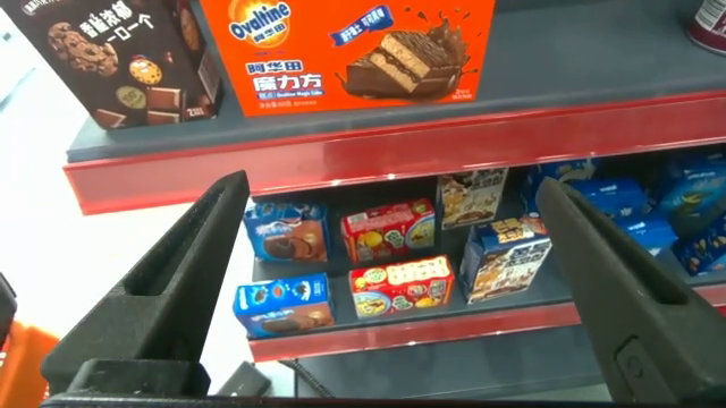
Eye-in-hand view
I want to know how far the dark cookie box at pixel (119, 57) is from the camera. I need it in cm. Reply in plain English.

Looking through the camera, the dark cookie box at pixel (119, 57) is about 24.9 centimetres away.

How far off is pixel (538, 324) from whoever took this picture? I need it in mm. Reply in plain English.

The camera sees pixel (538, 324) at a depth of 631 millimetres.

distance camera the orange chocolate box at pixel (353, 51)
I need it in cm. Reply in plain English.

The orange chocolate box at pixel (353, 51) lies at roughly 25.3 centimetres from the camera.

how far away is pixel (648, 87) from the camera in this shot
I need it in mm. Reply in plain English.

The range from the camera to pixel (648, 87) is 278 millimetres.

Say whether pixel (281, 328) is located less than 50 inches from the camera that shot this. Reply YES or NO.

YES

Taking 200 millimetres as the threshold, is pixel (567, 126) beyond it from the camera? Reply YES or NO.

YES

